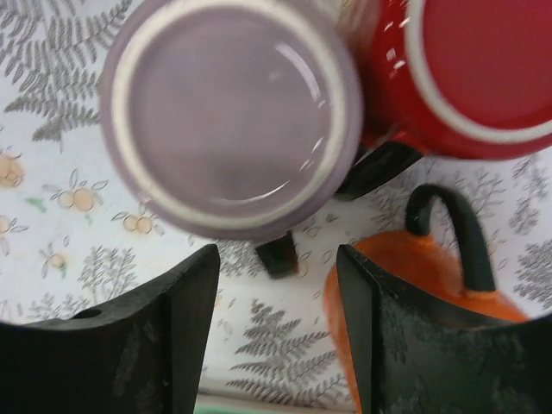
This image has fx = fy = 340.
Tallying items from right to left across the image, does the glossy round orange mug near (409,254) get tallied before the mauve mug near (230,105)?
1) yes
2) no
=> 1) yes
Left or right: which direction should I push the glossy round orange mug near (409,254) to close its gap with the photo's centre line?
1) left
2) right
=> 1) left
